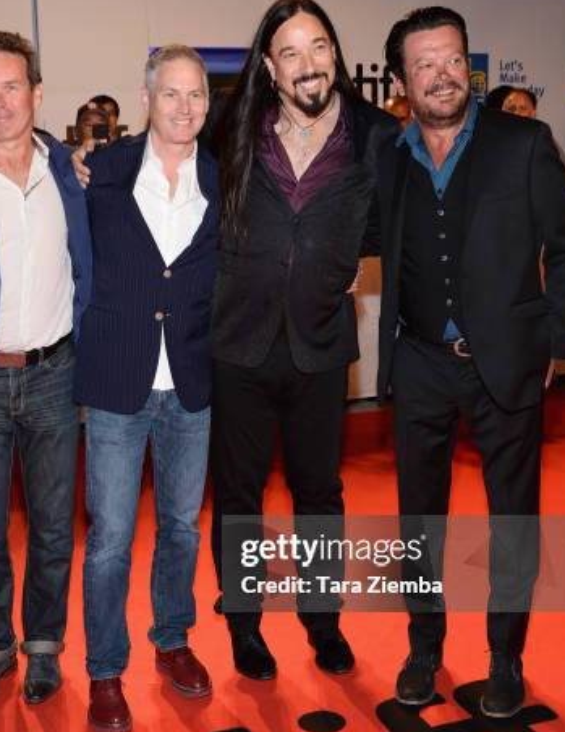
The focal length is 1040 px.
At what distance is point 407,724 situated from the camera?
9.54ft

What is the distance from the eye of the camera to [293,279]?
2.87 meters

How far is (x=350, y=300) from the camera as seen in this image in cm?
305

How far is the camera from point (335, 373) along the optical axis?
2.99 meters

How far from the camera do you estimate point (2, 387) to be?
2.85 metres

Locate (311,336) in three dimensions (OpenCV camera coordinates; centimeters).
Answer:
(8, -8, 292)

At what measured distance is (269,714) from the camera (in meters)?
2.97

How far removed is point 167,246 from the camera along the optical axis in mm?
2793

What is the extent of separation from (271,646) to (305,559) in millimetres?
399

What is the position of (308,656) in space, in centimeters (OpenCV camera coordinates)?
(8, 94, 334)

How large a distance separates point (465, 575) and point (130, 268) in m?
1.94

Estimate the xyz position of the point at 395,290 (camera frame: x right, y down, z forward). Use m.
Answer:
(0.31, -0.20, 2.85)

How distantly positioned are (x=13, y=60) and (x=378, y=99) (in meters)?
8.27

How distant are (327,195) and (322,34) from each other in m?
0.41

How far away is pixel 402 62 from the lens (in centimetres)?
275

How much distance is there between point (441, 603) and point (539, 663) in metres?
0.49

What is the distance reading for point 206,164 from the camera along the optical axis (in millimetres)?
2868

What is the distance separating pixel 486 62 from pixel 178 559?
9.17 metres
